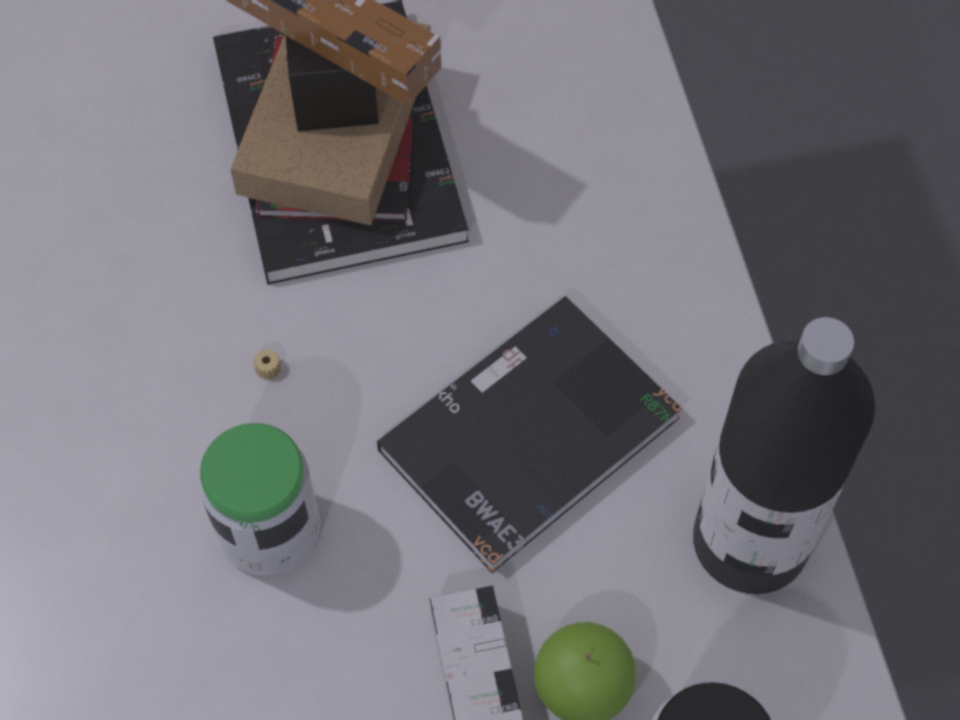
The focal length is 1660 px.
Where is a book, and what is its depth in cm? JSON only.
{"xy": [528, 432], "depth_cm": 126.9}
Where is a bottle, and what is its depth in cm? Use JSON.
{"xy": [782, 458], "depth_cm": 102.3}
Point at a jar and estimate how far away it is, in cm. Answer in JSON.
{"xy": [259, 498], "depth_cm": 114.0}
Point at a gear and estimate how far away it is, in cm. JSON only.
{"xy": [267, 364], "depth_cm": 130.1}
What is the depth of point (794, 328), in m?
2.183
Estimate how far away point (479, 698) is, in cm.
115.0
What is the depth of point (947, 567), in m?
2.027
